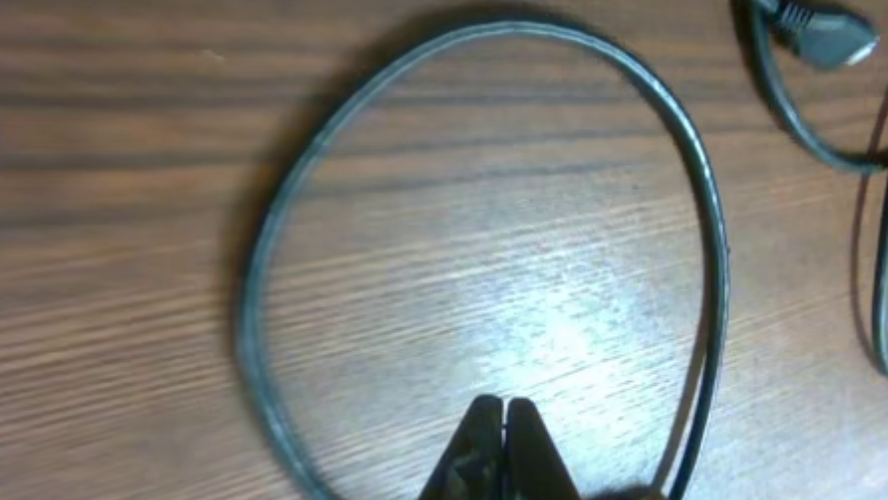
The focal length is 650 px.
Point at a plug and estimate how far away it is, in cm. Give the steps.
Position in the image: (829, 34)
Opposite edges: (808, 63), (837, 6)
Apparent size = √((837 - 808)² + (63 - 6)²) = 64 px
Actual size ≈ 2.0 cm
Distance = focal length · actual size / apparent size = 650 · 2.0 / 64 = 20.3 cm
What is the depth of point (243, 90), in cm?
13.0
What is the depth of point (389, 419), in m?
0.161
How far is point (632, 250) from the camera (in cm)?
19.6
